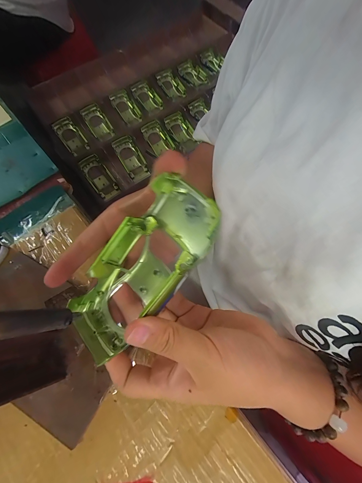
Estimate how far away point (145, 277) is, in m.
0.148
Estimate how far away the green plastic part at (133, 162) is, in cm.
57.5
